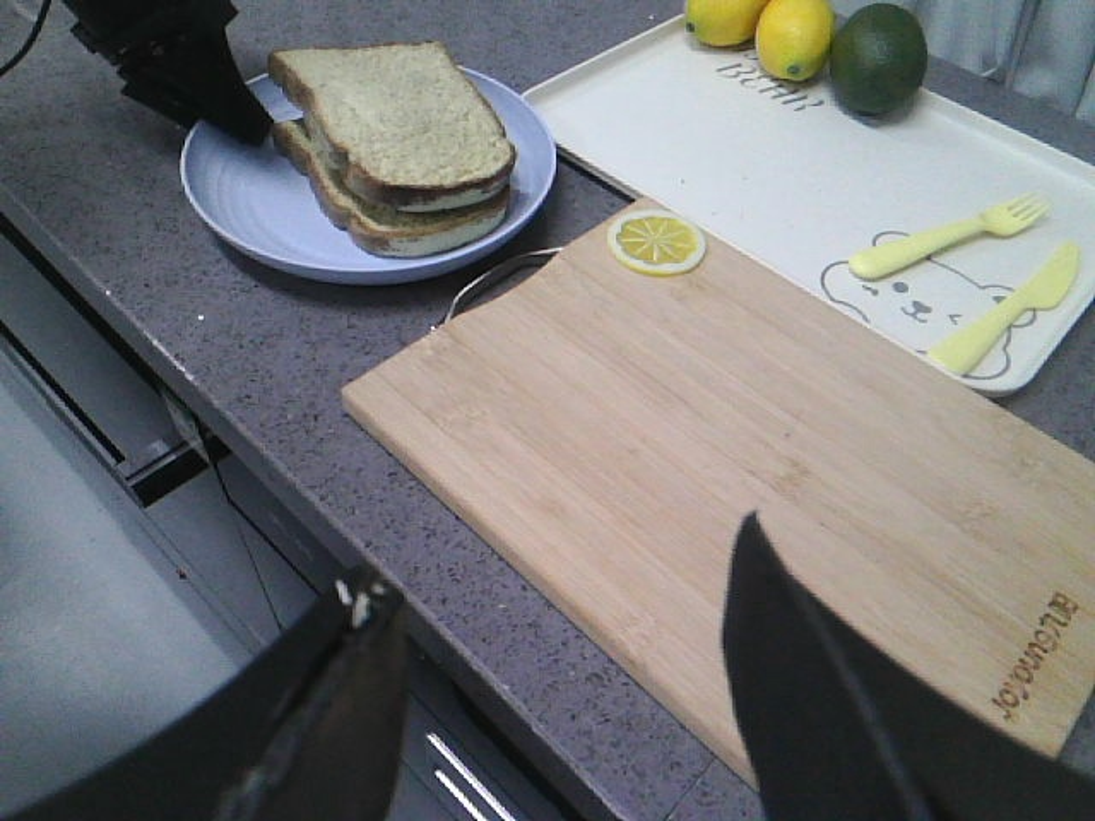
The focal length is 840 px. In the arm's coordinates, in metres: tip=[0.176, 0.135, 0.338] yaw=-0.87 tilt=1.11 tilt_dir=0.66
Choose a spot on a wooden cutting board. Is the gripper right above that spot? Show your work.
Wooden cutting board: at (719, 445)
Where the gripper would land: below the picture
Error right in the picture ≈ 0.093 m
Error up in the picture ≈ 0.200 m
Picture right, in the arm's axes = (cos(yaw), sin(yaw)) = (cos(-0.87), sin(-0.87)) = (0.645, -0.764)
Picture up, in the arm's axes = (-sin(yaw), cos(yaw)) = (0.764, 0.645)
Move = error right × picture right + error up × picture up = 0.093 × (0.645, -0.764) + 0.200 × (0.764, 0.645) = (0.213, 0.058) m
New position = tip + move = (0.176, 0.135) + (0.213, 0.058) = (0.389, 0.193) m
Distance to move = √(0.213² + 0.058²) = 0.221 m
Lined up (within 0.02 m)? 0.221 ≥ 0.02, so no
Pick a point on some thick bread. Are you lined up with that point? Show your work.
Thick bread: at (389, 108)
Where the gripper would land: below the picture
Error right in the picture ≈ -0.084 m
Error up in the picture ≈ 0.410 m
Picture right, in the arm's axes = (cos(yaw), sin(yaw)) = (cos(-0.87), sin(-0.87)) = (0.645, -0.764)
Picture up, in the arm's axes = (-sin(yaw), cos(yaw)) = (0.764, 0.645)
Move = error right × picture right + error up × picture up = -0.084 × (0.645, -0.764) + 0.410 × (0.764, 0.645) = (0.259, 0.329) m
New position = tip + move = (0.176, 0.135) + (0.259, 0.329) = (0.435, 0.464) m
Distance to move = √(0.259² + 0.329²) = 0.419 m
Lined up (within 0.02 m)? 0.419 ≥ 0.02, so no
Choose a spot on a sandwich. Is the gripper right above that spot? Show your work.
Sandwich: at (397, 163)
Where the gripper would land: below the picture
Error right in the picture ≈ -0.075 m
Error up in the picture ≈ 0.362 m
Picture right, in the arm's axes = (cos(yaw), sin(yaw)) = (cos(-0.87), sin(-0.87)) = (0.645, -0.764)
Picture up, in the arm's axes = (-sin(yaw), cos(yaw)) = (0.764, 0.645)
Move = error right × picture right + error up × picture up = -0.075 × (0.645, -0.764) + 0.362 × (0.764, 0.645) = (0.228, 0.291) m
New position = tip + move = (0.176, 0.135) + (0.228, 0.291) = (0.404, 0.426) m
Distance to move = √(0.228² + 0.291²) = 0.370 m
Lined up (within 0.02 m)? 0.370 ≥ 0.02, so no
